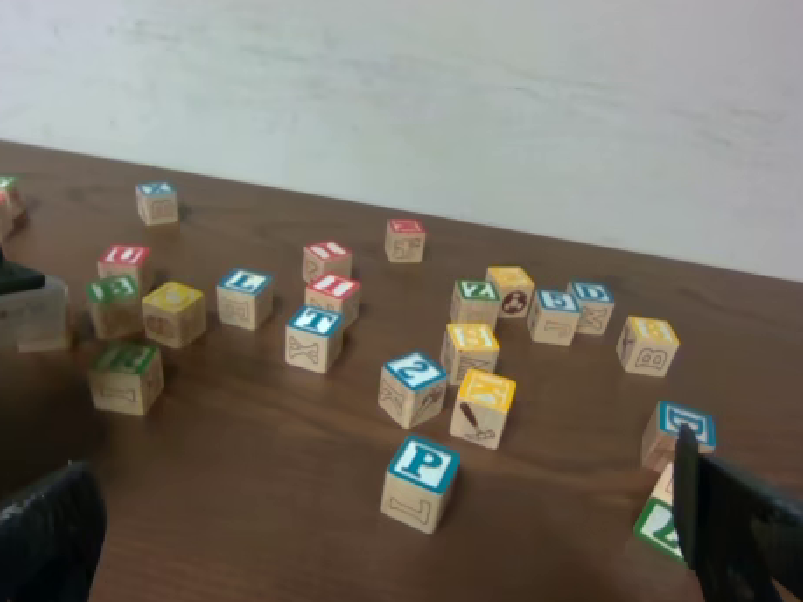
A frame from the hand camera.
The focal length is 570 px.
(1) How much is the width of the cube at (418, 482) (metres)?
Solution: 0.032
(2) What is the distance between the camera and the cube at (418, 482) (metres)?
Solution: 0.270
